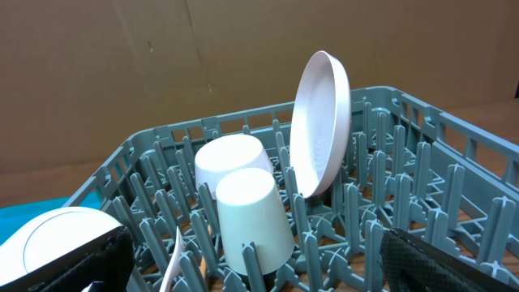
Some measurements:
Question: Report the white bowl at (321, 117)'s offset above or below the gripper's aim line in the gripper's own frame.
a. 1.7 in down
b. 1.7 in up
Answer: a. 1.7 in down

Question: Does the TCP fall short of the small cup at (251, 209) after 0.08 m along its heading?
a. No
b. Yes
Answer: b. Yes

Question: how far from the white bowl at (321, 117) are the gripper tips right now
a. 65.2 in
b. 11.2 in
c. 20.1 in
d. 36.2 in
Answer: b. 11.2 in

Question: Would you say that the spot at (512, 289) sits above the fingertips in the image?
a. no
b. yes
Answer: a. no

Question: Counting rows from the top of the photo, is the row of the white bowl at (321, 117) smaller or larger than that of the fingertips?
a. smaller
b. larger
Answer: a. smaller

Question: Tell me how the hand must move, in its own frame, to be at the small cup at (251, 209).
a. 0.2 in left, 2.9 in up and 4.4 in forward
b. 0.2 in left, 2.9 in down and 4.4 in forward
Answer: b. 0.2 in left, 2.9 in down and 4.4 in forward

